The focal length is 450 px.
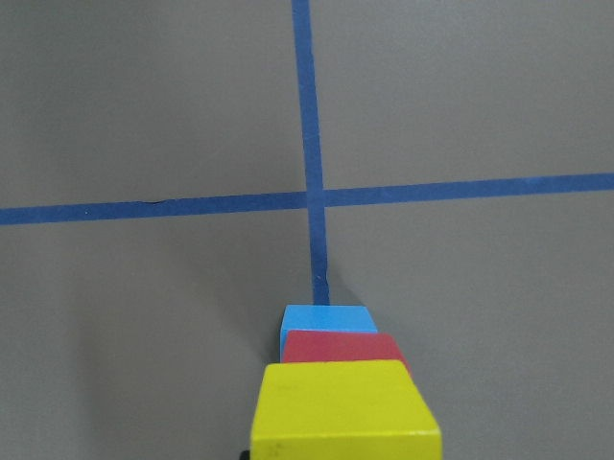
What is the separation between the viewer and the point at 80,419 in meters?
0.279

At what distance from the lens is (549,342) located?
27.0 cm

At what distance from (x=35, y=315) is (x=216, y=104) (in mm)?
170

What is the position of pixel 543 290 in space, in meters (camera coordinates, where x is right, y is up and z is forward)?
(0.142, -0.035, 0.268)

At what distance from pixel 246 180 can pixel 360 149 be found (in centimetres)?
7.0

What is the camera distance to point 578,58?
0.839ft

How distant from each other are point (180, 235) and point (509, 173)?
19.9cm

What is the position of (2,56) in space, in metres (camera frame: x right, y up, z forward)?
(-0.179, 0.104, 0.260)

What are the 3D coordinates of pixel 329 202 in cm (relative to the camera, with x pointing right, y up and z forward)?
(1.3, 1.7, 26.5)

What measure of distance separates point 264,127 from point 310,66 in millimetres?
44

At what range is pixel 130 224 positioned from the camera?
0.879 ft

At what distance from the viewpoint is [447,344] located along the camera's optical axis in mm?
271

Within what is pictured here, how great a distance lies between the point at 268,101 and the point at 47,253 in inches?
6.39

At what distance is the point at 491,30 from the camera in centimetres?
25.5

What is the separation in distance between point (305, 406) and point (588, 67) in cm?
25.2

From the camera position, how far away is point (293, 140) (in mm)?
262

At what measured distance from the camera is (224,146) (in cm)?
26.3

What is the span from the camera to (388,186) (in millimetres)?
264
